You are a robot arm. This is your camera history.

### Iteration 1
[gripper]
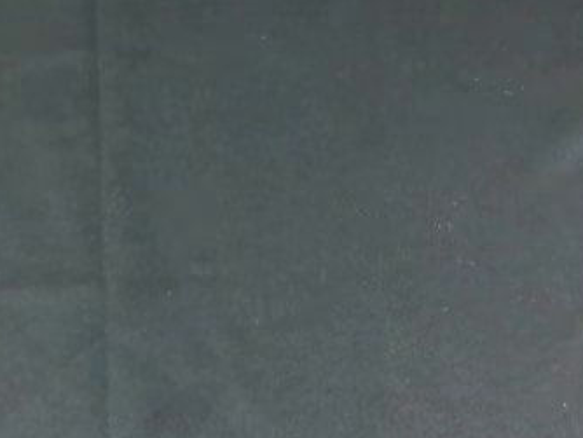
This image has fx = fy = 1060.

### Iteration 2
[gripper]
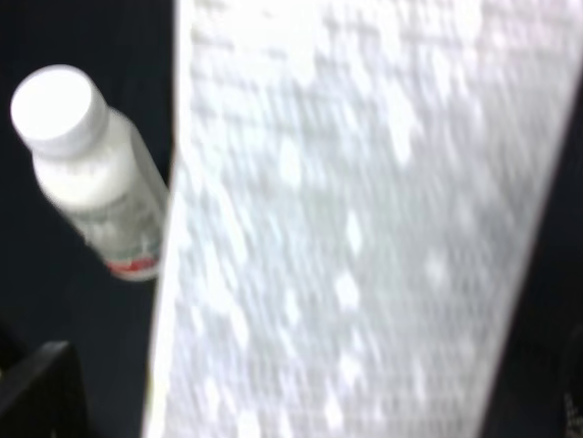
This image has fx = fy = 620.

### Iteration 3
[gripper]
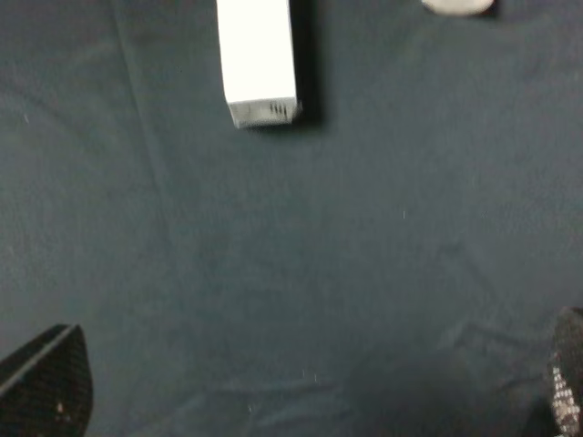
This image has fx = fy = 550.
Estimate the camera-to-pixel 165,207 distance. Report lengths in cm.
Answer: 38
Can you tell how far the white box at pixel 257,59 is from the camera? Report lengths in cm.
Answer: 33
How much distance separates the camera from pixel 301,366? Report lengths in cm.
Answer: 37
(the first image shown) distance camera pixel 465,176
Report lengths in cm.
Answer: 43
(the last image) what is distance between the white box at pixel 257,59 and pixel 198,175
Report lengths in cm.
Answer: 10
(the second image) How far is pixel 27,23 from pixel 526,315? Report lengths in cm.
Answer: 43
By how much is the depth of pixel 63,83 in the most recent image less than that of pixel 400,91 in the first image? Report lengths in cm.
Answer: 6
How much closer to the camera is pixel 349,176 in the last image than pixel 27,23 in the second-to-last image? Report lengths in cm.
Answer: 12
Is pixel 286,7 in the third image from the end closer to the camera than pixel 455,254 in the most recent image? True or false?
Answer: False
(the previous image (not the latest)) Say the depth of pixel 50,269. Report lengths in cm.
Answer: 40
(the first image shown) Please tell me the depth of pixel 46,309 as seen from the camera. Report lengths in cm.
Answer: 38
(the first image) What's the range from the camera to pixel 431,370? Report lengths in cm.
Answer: 38
